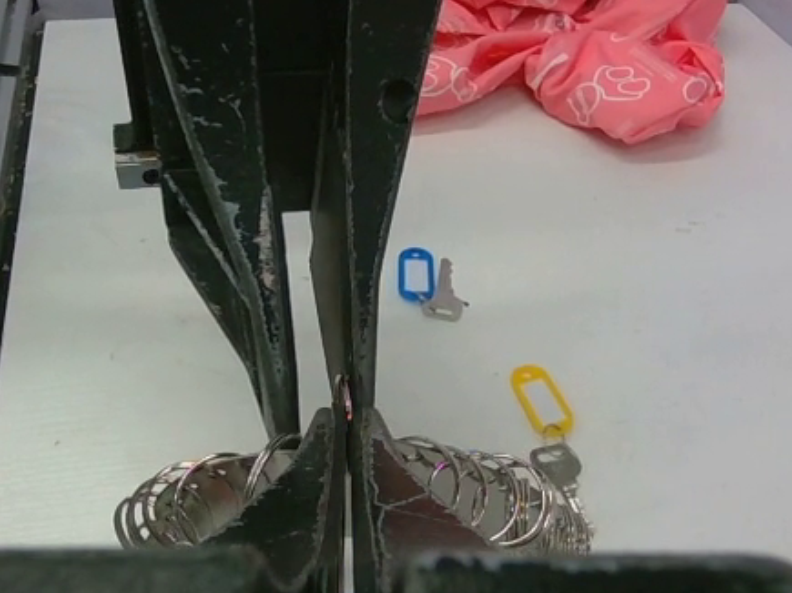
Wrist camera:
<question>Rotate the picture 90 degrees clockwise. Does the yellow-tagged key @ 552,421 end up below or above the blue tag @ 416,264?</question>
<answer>below</answer>
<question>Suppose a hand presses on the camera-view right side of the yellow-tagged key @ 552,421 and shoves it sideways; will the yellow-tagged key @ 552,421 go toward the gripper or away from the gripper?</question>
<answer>toward the gripper</answer>
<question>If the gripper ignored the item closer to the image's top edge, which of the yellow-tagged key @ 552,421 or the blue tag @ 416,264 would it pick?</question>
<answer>the yellow-tagged key</answer>
